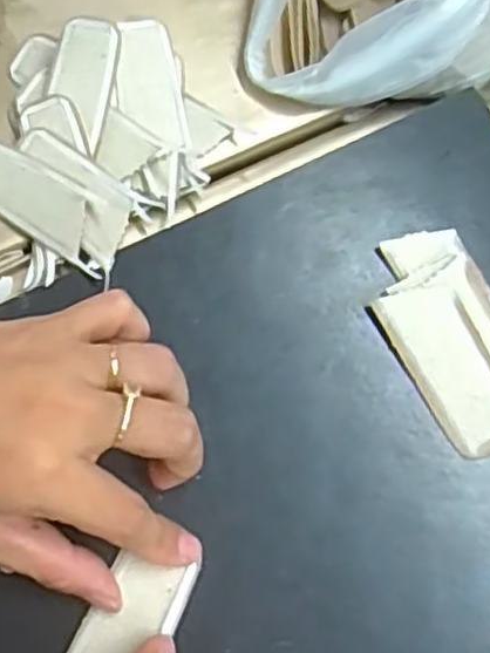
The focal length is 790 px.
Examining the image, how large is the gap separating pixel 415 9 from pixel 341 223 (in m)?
0.096

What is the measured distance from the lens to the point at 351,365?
1.084 feet

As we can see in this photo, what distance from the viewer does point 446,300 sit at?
330 mm

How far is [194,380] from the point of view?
0.325m

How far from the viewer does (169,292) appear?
0.329m

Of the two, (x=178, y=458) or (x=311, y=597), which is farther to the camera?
(x=311, y=597)

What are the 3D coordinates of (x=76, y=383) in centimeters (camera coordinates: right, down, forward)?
(-5.8, 2.0, 27.2)

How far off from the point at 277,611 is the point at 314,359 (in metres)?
0.097

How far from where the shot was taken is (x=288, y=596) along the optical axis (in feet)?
1.019

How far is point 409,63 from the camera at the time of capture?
1.147 ft

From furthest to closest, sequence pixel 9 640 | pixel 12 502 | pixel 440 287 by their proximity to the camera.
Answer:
pixel 440 287, pixel 9 640, pixel 12 502

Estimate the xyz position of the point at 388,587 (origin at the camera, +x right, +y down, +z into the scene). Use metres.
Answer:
(0.053, 0.097, 0.313)

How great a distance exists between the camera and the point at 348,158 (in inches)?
13.81

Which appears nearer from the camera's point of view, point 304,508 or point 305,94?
point 304,508

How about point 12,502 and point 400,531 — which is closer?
point 12,502

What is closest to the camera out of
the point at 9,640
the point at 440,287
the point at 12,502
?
the point at 12,502

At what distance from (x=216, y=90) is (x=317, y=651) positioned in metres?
0.244

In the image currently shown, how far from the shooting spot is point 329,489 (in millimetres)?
320

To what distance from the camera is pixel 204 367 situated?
12.83 inches

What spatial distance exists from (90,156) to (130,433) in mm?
132

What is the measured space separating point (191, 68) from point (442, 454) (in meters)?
0.206

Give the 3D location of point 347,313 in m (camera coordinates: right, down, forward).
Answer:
(0.042, -0.006, 0.336)

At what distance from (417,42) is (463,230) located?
8.4 centimetres
